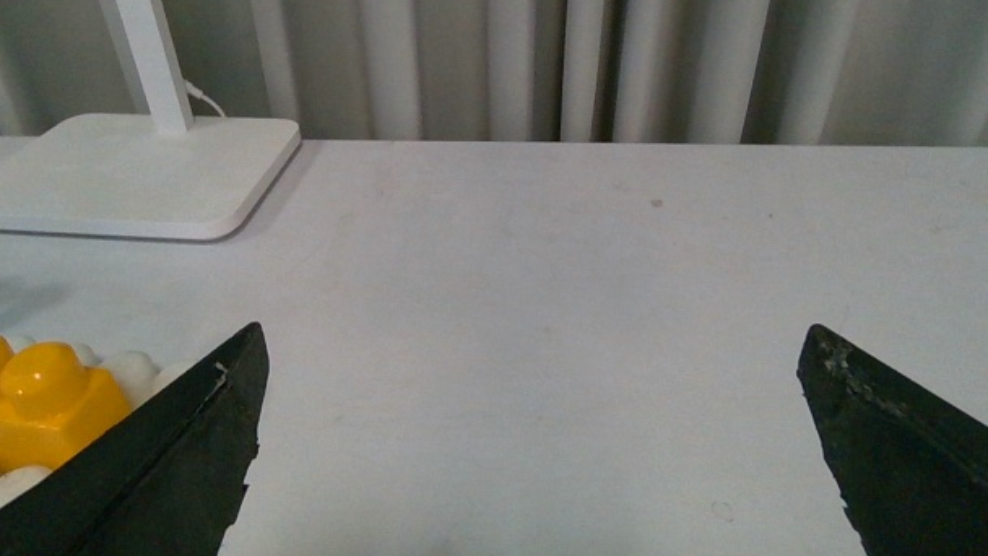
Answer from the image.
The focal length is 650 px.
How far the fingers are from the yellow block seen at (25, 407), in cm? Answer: 21.5
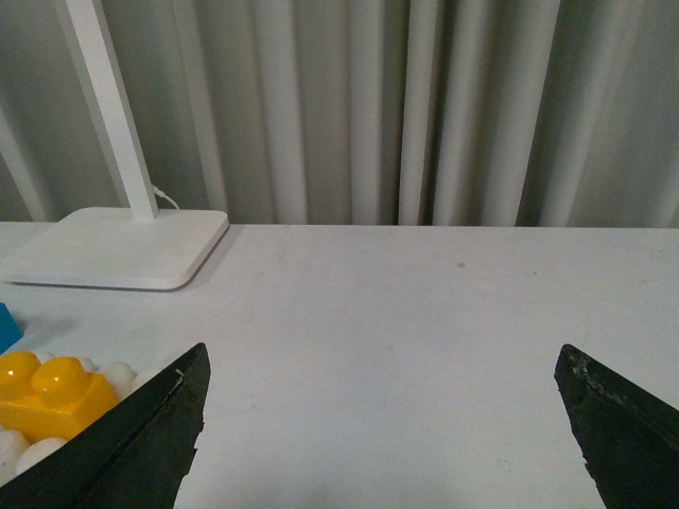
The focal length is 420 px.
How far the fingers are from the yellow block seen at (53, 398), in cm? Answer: 21.3
